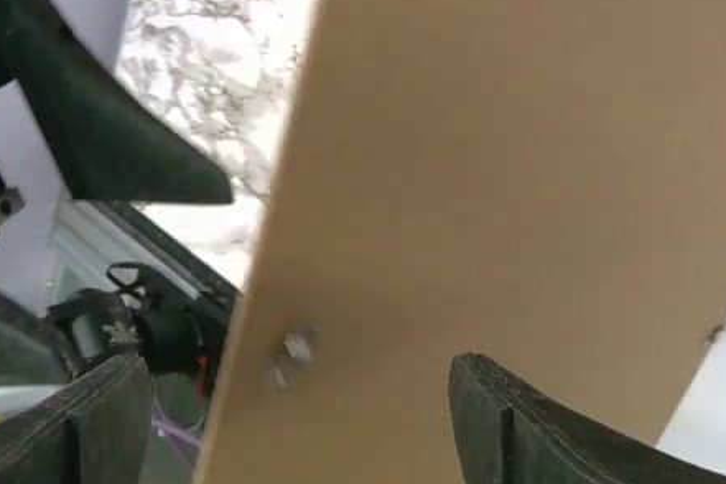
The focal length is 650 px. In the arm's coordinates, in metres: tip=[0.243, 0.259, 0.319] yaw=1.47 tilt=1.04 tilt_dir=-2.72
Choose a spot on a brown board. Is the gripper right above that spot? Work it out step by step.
Brown board: at (583, 163)
Where the gripper would land: (483, 331)
Offset right in the picture ≈ 0.029 m
Offset up in the picture ≈ 0.055 m
Picture right, in the arm's axes = (cos(yaw), sin(yaw)) = (cos(1.47), sin(1.47)) = (0.101, 0.995)
Picture up, in the arm's axes = (-sin(yaw), cos(yaw)) = (-0.995, 0.101)
Move = offset right · picture right + offset up · picture up = 0.029 · (0.101, 0.995) + 0.055 · (-0.995, 0.101) = (-0.052, 0.034) m
Target = tip + move = (0.243, 0.259) + (-0.052, 0.034) = (0.191, 0.293) m
Distance to move = √((-0.052)² + 0.034²) = 0.062 m
Lined up (within 0.02 m)? 0.062 ≥ 0.02, so no
